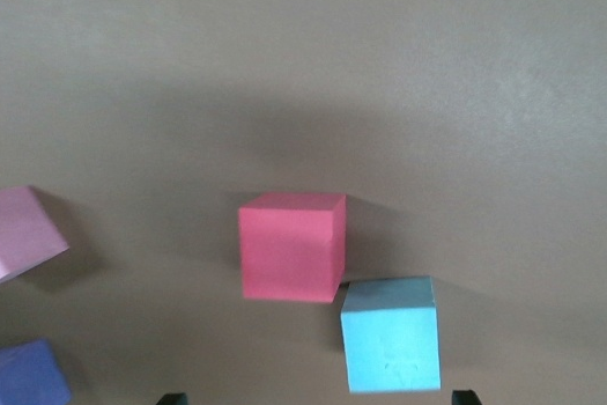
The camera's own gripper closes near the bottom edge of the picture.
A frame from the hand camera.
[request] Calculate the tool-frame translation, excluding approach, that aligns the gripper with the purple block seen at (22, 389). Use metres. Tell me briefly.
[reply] It's 0.256 metres left and 0.090 metres down.
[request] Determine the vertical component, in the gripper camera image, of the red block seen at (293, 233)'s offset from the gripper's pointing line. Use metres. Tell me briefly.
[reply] The red block seen at (293, 233) is 0.047 metres up.
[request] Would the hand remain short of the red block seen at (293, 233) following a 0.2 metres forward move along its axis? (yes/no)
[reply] No.
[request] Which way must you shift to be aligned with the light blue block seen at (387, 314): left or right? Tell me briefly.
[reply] Right for the light blue block seen at (387, 314).
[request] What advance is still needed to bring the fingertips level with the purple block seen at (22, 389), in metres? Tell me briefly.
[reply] Looks like 0.192 metres.
